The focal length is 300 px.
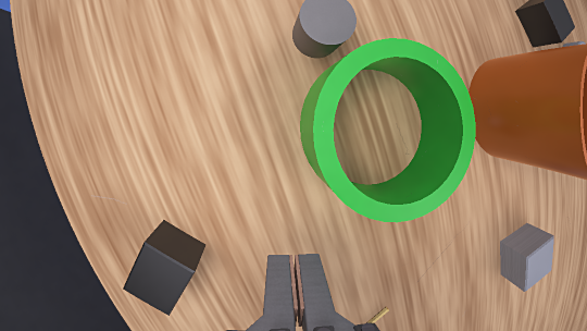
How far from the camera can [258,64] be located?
0.582ft

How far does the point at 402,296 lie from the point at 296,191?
12.8 centimetres

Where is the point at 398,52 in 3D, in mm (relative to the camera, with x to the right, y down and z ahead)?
(53, -56, 137)

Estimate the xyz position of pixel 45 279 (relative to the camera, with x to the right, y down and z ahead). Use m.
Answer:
(-0.375, 0.172, 0.321)

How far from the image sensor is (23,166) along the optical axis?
349 millimetres

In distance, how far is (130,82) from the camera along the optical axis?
0.169 m

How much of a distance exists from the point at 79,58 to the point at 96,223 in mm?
119

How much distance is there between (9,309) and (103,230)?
272 millimetres

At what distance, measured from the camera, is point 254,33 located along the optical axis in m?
0.174

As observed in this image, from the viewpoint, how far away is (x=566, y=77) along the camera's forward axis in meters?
0.106

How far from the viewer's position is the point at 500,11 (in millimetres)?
188

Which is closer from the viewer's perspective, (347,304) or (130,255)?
(130,255)

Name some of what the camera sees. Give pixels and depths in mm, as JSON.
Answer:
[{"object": "block", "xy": [164, 267], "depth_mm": 151}, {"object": "mug", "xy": [549, 110], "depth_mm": 120}, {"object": "cylinder", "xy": [323, 24], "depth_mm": 142}]

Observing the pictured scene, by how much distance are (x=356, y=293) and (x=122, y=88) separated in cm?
22.1

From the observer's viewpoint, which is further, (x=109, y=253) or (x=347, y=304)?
(x=347, y=304)

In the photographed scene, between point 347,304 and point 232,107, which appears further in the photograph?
point 347,304

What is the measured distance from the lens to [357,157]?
19.4 centimetres

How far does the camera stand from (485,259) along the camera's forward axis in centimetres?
22.2
